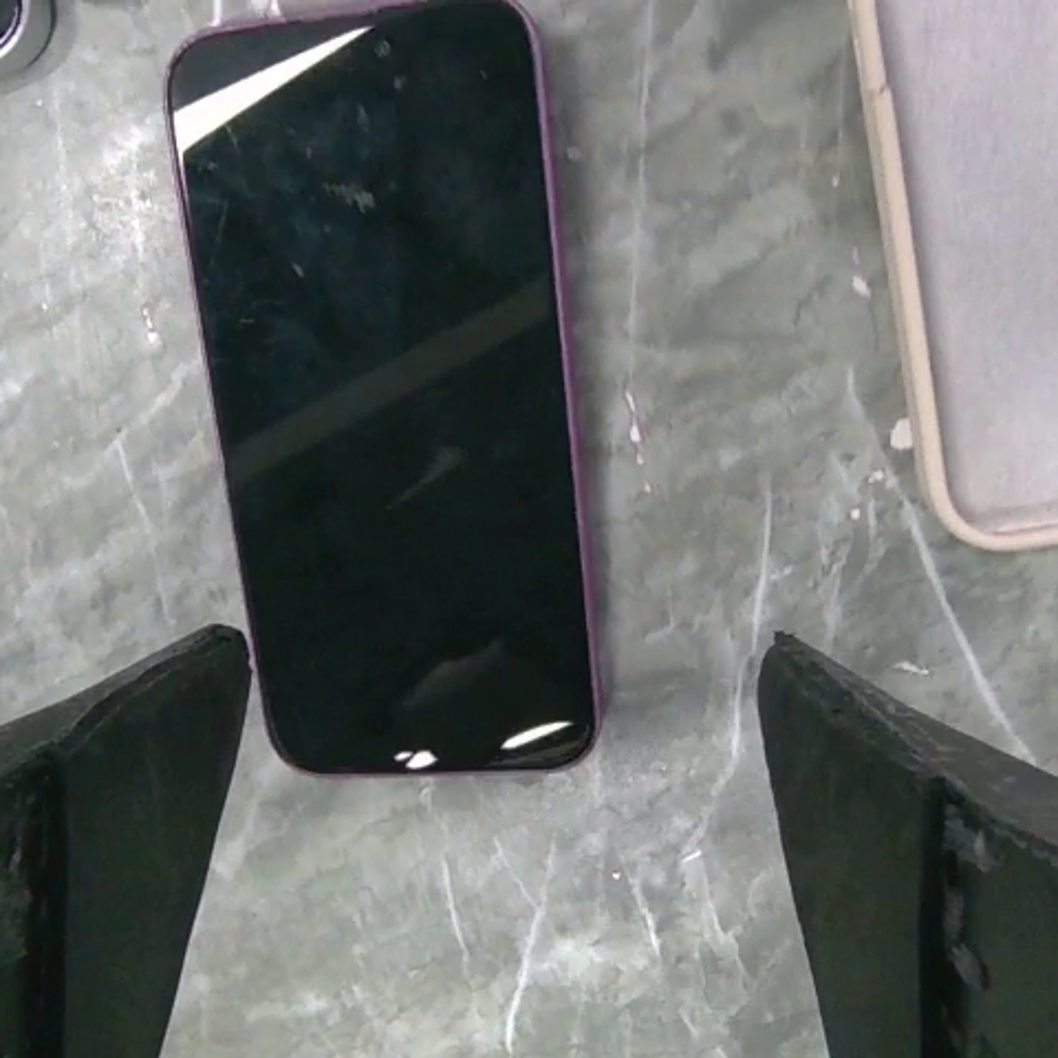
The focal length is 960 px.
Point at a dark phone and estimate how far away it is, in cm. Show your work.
Pixel: (358, 120)
Edge pixels: (219, 422), (566, 374)
Size in the image = √((566 − 219)² + (422 − 374)²) = 350 px
True size ≈ 6.9 cm
Distance = focal length × true size ÷ size in the image = 960 × 6.9 ÷ 350 = 18.9 cm
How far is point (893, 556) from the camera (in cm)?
18.4
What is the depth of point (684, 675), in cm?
19.3
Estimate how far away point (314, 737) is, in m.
0.199
